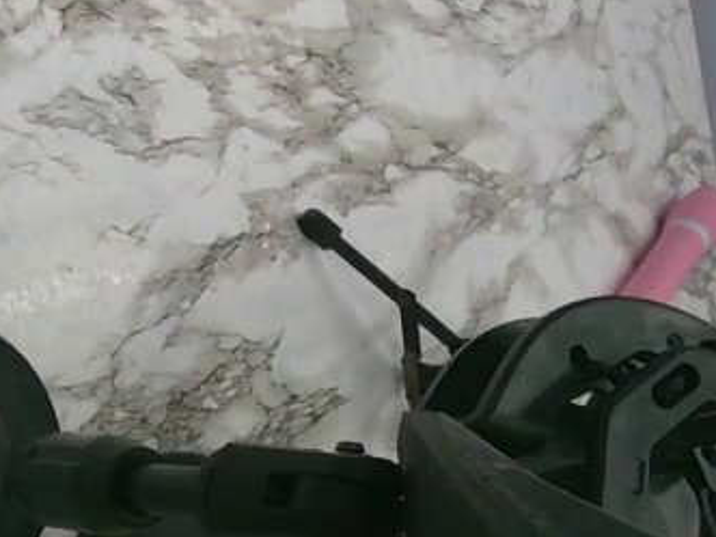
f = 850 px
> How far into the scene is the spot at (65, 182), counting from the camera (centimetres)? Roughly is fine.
35 cm
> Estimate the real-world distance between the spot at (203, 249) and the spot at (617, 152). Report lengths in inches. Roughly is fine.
17 in
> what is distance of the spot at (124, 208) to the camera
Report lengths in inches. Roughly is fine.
14 in
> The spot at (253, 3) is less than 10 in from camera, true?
No
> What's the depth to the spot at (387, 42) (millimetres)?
515 mm
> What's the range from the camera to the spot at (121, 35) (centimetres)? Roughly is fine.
38 cm
